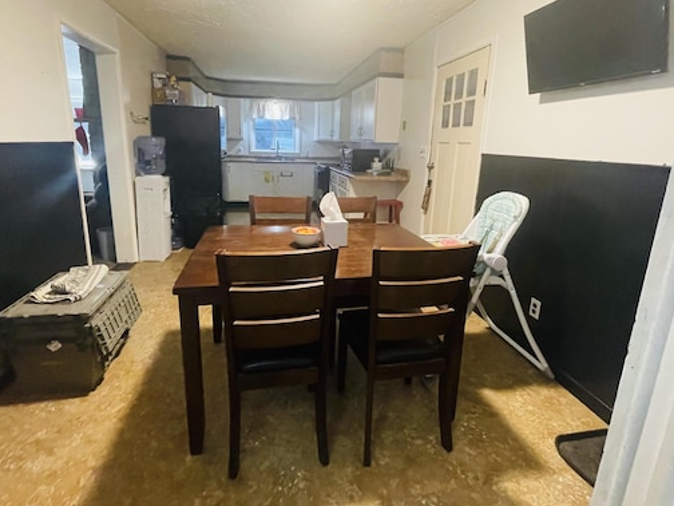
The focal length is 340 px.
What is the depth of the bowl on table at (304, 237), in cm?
171.7
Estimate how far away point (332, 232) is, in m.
1.682
